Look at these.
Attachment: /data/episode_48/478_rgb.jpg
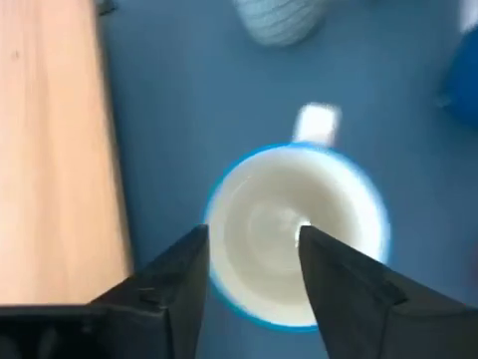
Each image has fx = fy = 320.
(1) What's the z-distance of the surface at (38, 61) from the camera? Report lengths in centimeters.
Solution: 23.8
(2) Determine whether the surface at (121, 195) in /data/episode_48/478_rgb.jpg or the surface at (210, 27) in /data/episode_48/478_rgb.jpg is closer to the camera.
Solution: surface at (121, 195) in /data/episode_48/478_rgb.jpg
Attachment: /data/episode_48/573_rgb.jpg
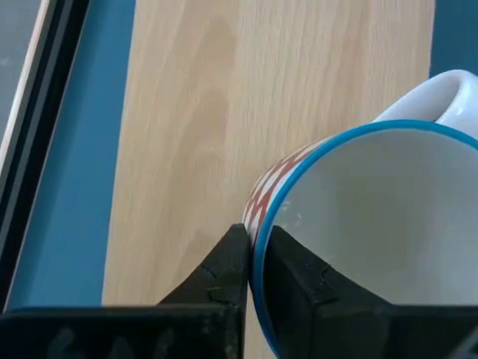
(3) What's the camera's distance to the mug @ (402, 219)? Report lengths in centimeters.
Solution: 12.6
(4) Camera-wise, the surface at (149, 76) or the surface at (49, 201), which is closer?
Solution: surface at (149, 76)
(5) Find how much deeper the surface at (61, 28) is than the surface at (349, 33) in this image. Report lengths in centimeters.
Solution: 3.6
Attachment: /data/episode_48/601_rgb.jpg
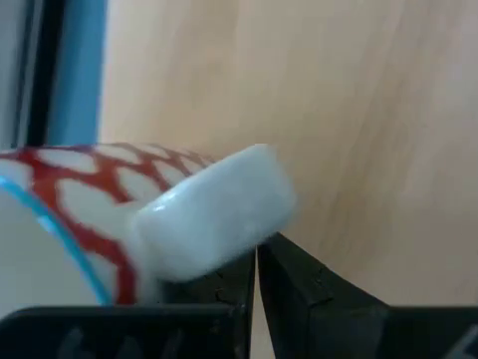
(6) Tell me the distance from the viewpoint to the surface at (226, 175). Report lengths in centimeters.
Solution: 7.4
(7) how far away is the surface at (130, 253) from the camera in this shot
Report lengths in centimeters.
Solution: 6.7
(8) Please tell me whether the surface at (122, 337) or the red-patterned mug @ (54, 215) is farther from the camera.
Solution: red-patterned mug @ (54, 215)
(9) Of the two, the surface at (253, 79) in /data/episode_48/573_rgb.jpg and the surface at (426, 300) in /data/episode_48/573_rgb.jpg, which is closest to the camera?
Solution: surface at (426, 300) in /data/episode_48/573_rgb.jpg
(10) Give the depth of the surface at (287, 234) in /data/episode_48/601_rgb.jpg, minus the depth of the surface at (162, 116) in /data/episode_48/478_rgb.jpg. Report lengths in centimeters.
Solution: -11.1
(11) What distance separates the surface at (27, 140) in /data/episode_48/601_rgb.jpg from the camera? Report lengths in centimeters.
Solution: 24.6
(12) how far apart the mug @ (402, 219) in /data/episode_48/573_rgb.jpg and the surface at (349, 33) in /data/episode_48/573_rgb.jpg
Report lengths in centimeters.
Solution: 13.8
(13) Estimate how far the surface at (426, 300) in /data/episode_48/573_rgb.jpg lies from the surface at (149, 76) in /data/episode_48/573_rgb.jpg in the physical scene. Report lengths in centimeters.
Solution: 19.4
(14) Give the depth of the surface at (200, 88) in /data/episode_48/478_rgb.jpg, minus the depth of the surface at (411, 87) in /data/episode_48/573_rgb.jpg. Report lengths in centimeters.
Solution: 6.1
